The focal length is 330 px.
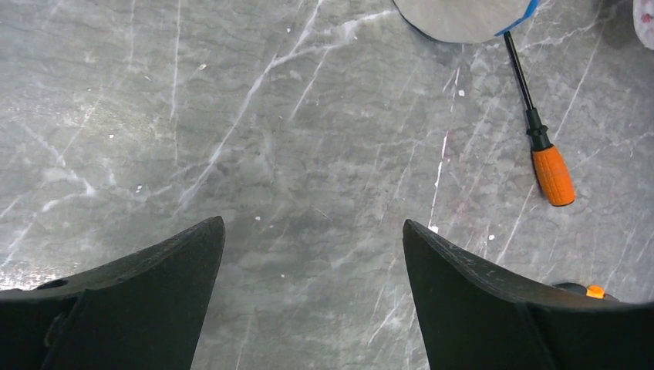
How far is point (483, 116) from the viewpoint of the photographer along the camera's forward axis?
30.9cm

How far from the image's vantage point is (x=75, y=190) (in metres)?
0.17

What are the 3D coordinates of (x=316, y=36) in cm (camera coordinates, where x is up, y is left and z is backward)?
(10.4, 0.7, -22.9)

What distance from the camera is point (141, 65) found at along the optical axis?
183 mm

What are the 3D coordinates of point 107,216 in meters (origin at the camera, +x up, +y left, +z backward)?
(-0.016, 0.120, -0.181)

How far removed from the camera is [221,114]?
0.20m

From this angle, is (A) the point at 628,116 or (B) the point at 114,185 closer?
(B) the point at 114,185

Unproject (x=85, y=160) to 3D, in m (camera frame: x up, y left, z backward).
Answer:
(0.014, 0.127, -0.175)

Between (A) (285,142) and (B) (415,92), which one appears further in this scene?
(B) (415,92)

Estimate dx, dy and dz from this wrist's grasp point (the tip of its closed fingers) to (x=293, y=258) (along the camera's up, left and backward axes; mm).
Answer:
(-32, 17, -83)

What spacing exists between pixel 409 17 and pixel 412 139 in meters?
0.10

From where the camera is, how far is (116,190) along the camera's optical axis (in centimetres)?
18.2

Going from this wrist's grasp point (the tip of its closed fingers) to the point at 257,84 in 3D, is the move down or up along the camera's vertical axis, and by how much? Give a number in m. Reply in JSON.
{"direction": "up", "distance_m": 0.083}

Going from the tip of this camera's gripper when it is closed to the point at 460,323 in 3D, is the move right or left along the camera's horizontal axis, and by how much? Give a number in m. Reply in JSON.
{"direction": "right", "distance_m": 0.042}

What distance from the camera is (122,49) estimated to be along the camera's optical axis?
0.586 feet

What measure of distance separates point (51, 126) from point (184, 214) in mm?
79

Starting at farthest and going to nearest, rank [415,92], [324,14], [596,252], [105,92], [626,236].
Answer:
1. [626,236]
2. [596,252]
3. [415,92]
4. [324,14]
5. [105,92]

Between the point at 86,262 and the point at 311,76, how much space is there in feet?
0.57

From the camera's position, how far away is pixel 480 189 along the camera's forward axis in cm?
31.3

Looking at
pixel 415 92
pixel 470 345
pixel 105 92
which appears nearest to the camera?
pixel 470 345

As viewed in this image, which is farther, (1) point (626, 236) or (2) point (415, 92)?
(1) point (626, 236)

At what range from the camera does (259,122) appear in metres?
0.21

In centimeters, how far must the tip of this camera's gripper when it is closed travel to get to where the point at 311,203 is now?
8.7

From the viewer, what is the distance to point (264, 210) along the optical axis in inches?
8.68

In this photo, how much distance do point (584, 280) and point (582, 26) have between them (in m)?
0.30

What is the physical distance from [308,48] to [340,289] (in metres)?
0.18

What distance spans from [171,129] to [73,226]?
0.07m
